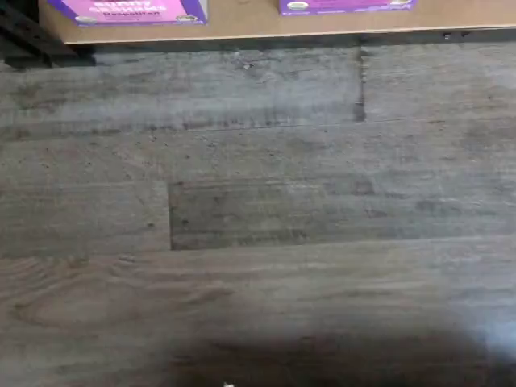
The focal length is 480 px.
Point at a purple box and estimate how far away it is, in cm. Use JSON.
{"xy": [86, 12], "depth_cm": 47.0}
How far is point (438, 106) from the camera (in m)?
0.576
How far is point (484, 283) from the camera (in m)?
0.570
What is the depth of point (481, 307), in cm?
57.0
